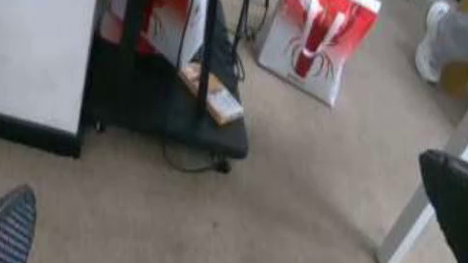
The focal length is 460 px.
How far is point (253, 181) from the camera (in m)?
1.173
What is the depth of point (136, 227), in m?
0.955
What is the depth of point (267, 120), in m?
1.369
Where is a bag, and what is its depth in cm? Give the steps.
Position in the image: (321, 19)
Endpoints: (274, 8), (356, 48)
Size in the image = √((356 - 274)² + (48 - 8)²) = 91 px
True size ≈ 27.0 cm
Depth = focal length · true size / size in the image = 460 · 27.0 / 91 = 136.5 cm
